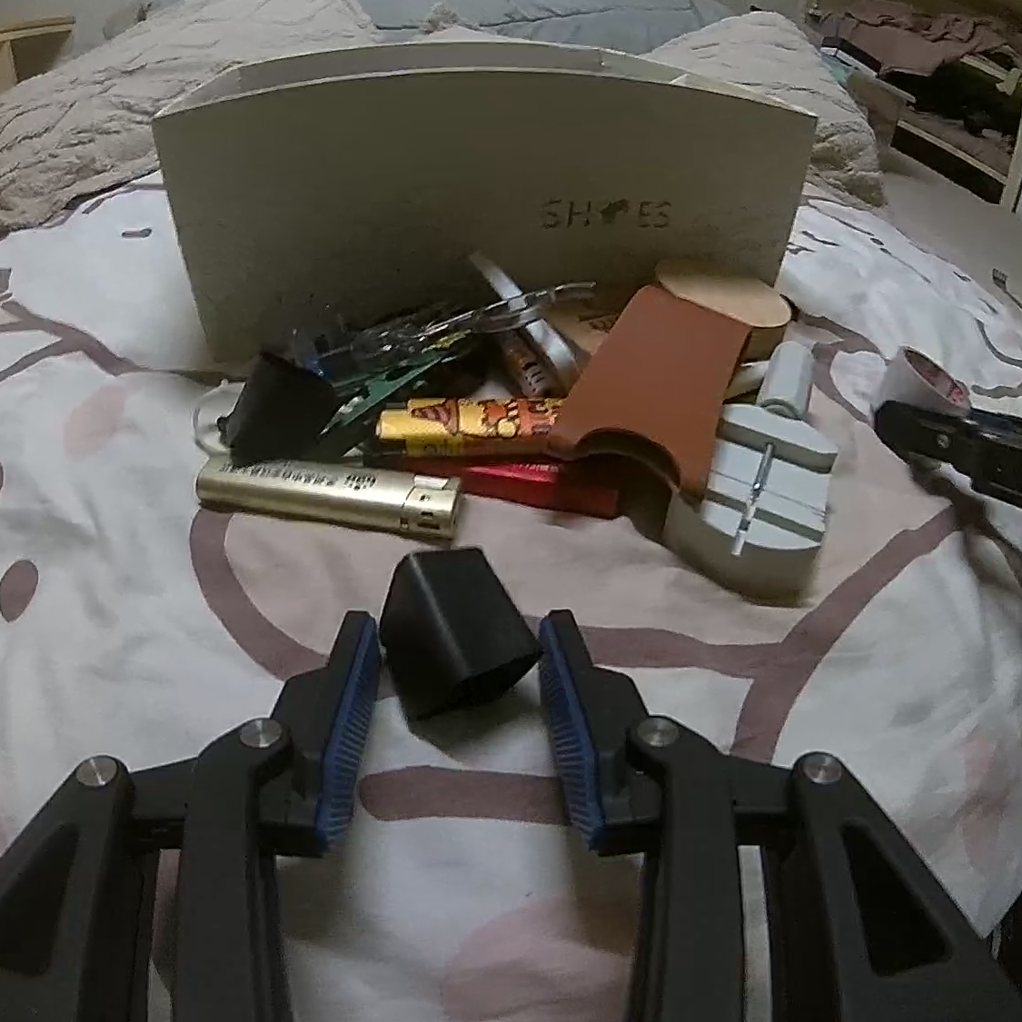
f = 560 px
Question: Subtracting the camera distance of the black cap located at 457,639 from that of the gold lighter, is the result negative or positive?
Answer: positive

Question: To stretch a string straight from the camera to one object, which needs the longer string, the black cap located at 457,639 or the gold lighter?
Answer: the gold lighter

